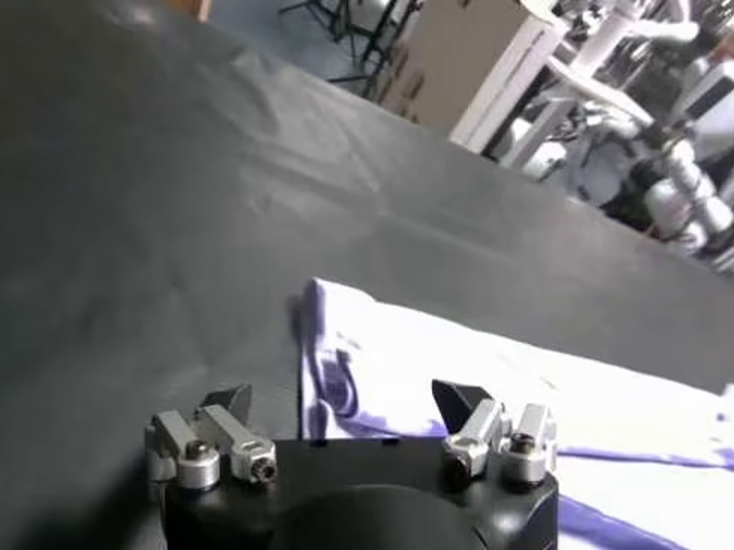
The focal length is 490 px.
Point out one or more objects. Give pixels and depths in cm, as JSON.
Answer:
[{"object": "shirt", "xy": [577, 426], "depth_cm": 32.3}]

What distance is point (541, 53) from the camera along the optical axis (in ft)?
3.989

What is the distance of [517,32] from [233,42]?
91.2cm

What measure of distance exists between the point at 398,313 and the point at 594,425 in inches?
5.88

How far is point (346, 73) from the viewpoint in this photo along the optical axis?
9.407ft

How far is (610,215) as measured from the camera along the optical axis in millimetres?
2347

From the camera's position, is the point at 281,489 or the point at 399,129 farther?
the point at 399,129

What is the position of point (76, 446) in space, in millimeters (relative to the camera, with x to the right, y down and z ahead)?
(-113, 67, 181)

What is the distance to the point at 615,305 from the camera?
515 millimetres

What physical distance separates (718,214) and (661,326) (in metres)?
1.564

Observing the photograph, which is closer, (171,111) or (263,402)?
(263,402)

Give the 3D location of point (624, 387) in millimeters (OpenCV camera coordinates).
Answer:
(192, 85, 384)

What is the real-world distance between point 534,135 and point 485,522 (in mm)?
1610

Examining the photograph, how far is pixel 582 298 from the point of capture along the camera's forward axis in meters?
0.487

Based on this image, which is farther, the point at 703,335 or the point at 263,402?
the point at 703,335

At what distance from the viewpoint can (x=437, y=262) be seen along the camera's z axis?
1.320ft

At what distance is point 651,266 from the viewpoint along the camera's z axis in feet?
2.097

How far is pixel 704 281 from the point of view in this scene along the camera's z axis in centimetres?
70.1
